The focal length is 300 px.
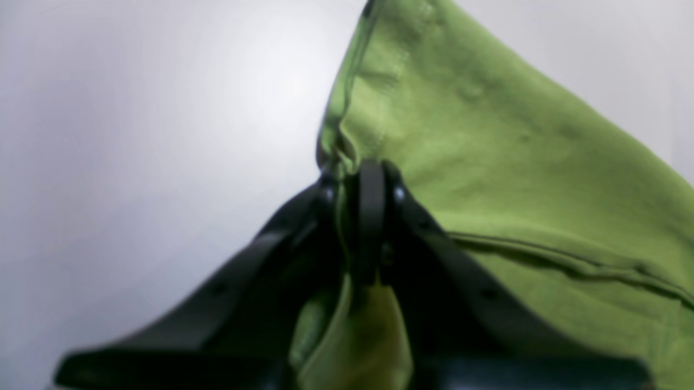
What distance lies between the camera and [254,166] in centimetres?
11.9

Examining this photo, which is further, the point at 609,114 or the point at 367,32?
the point at 609,114

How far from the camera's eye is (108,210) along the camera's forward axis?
10.3 cm

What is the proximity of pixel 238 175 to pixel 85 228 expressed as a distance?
0.05 meters

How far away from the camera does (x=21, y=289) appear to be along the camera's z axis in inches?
3.70

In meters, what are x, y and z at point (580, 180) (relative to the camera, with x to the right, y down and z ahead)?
(0.121, -0.010, 0.156)

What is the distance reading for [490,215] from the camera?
14.3 centimetres

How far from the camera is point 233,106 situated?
119mm

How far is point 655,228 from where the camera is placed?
17.0cm

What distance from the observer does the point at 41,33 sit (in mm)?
103

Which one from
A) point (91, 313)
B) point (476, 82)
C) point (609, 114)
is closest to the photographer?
point (91, 313)

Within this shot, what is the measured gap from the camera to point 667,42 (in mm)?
220

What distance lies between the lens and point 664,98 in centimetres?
20.7

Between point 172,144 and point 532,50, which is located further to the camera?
point 532,50

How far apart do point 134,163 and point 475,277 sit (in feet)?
0.39

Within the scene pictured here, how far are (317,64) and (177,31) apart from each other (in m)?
0.06

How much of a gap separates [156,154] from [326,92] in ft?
0.24

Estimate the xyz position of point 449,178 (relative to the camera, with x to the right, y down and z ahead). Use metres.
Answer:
(0.045, -0.009, 0.138)

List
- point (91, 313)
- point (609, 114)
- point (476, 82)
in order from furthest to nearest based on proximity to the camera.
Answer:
point (609, 114) > point (476, 82) > point (91, 313)

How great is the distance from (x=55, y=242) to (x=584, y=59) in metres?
0.28

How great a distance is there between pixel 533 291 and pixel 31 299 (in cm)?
20.4

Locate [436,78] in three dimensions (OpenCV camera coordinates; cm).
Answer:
(3.8, -5.5, 13.4)

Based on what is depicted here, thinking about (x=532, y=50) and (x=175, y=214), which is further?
(x=532, y=50)
